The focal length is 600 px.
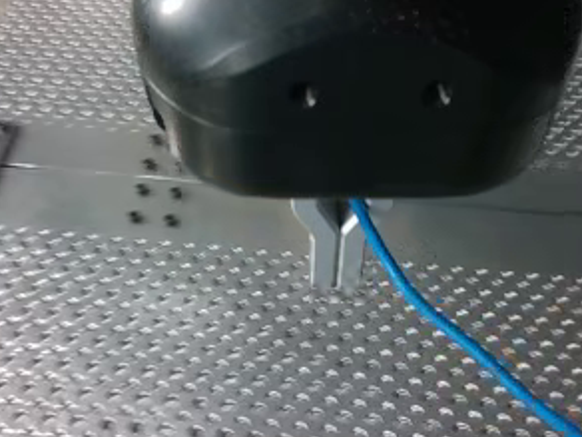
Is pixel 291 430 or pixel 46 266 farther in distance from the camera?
pixel 46 266

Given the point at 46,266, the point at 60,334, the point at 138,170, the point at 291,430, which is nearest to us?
the point at 291,430

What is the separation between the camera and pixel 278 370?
436mm

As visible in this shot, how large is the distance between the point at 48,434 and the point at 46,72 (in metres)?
0.372

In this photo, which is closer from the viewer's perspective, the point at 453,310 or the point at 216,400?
the point at 216,400

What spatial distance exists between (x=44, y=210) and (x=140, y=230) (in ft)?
0.279

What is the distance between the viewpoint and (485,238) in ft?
1.674

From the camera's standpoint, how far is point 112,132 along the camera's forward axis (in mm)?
572

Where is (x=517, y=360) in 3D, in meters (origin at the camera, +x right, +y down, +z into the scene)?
(0.167, 0.104, 0.443)

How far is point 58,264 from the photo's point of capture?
1.588ft

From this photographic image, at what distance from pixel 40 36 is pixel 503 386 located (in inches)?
22.28

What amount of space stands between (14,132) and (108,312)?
218 millimetres

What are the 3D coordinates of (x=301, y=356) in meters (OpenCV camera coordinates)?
(0.008, 0.101, 0.441)

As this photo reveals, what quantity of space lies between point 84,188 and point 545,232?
1.306 ft

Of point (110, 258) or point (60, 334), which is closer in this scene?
point (60, 334)

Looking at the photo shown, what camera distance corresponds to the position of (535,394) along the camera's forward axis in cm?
42.7

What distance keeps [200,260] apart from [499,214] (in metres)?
0.260

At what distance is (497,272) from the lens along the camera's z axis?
1.608 feet

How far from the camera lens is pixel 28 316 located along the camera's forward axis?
17.94 inches

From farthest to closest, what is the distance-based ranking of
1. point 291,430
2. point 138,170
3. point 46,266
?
point 138,170 > point 46,266 > point 291,430

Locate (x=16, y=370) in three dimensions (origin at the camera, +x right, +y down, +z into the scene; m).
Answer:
(-0.195, 0.108, 0.430)

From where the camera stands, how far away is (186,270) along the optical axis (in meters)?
0.484

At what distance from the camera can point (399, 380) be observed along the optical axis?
432 millimetres
